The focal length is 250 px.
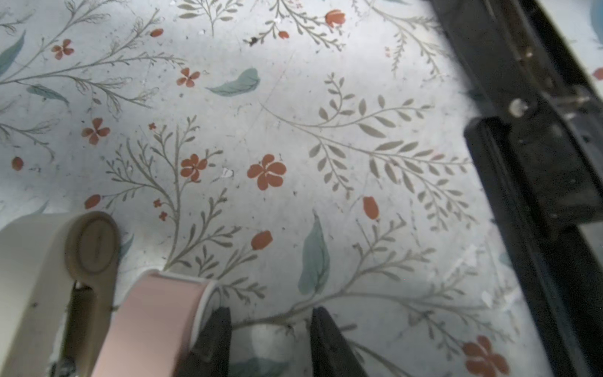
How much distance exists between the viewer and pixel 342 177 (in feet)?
0.384

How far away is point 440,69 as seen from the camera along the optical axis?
0.135 m

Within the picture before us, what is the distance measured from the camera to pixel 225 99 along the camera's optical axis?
12.5 centimetres

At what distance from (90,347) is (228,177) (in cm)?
8.1

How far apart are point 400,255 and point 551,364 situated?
0.188 feet

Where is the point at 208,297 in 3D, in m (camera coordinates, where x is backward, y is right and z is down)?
(-0.080, -0.031, 0.033)

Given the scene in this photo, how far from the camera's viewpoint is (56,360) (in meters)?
0.082

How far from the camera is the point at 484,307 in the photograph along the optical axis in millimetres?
106

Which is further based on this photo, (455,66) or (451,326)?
(455,66)

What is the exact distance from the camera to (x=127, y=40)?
5.25 inches

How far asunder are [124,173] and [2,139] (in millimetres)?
75

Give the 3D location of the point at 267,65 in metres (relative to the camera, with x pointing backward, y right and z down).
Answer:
(-0.132, -0.019, -0.063)

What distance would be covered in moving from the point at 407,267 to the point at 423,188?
0.109 ft

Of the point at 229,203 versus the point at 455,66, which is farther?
the point at 455,66

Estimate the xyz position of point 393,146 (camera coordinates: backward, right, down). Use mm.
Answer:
(-122, 42, -19)

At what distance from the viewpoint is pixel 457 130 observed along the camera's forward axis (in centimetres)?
12.6

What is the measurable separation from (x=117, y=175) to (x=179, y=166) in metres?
0.031

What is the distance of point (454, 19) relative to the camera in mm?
129

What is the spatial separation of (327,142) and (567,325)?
0.340ft

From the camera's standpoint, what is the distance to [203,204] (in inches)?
4.35
